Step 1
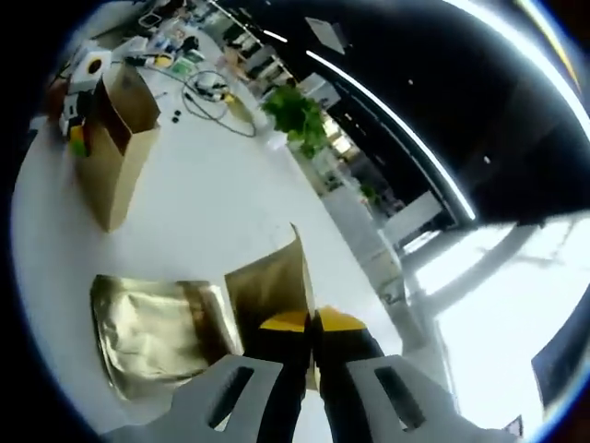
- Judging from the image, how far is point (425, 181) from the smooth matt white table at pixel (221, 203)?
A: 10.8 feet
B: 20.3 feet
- B
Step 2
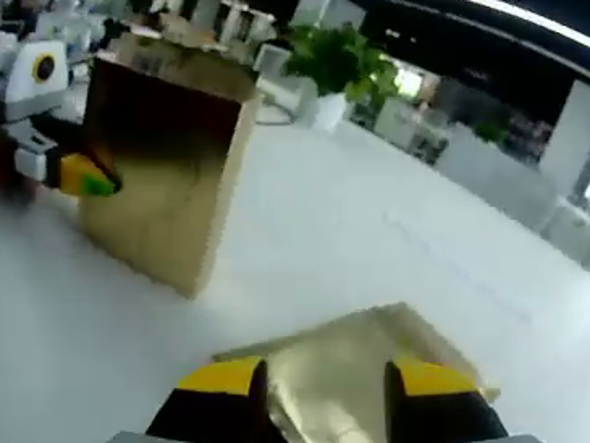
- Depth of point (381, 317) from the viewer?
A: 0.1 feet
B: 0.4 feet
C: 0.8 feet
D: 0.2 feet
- C
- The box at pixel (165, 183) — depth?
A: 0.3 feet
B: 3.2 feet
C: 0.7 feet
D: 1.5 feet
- C
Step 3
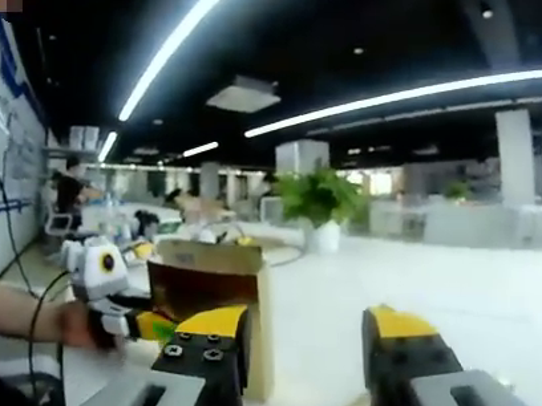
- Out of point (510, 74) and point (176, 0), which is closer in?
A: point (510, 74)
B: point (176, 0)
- B
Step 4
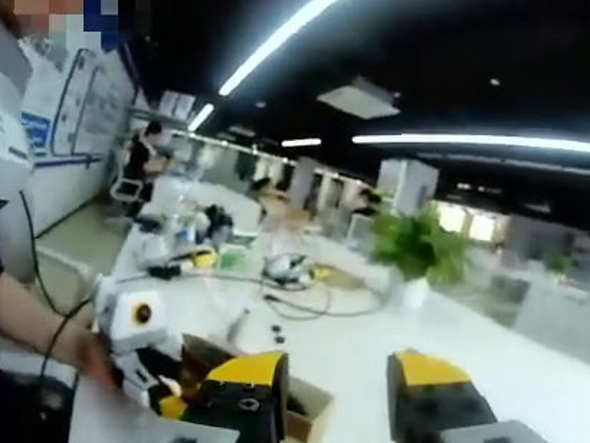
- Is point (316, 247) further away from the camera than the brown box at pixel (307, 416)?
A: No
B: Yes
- B
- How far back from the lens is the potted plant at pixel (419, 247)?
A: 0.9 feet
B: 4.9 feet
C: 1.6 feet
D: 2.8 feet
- D
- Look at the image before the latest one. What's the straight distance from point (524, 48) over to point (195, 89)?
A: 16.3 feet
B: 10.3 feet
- A
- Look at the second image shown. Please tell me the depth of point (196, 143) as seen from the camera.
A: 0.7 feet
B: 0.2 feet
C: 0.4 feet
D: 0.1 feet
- A
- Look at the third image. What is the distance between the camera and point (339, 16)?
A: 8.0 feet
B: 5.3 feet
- A
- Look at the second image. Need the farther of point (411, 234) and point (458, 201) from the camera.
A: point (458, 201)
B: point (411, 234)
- A
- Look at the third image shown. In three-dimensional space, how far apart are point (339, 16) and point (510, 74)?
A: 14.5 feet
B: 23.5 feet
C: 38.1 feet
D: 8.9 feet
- D
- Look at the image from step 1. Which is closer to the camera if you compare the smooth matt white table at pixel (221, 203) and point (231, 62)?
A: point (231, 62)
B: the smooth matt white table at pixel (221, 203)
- B
